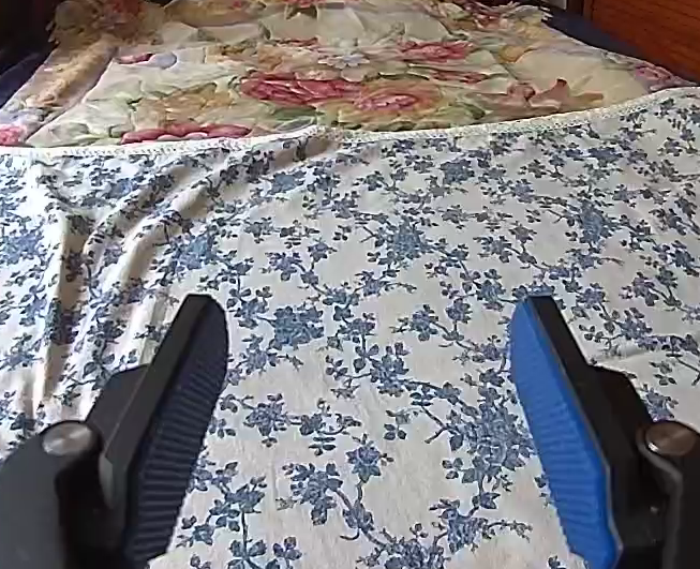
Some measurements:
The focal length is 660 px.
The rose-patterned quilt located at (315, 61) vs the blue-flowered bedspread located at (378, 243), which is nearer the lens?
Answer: The blue-flowered bedspread
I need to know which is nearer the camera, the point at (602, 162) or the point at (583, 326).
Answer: The point at (583, 326)
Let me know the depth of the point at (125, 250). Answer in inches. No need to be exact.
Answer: About 27 inches
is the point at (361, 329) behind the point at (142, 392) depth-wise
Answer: Yes
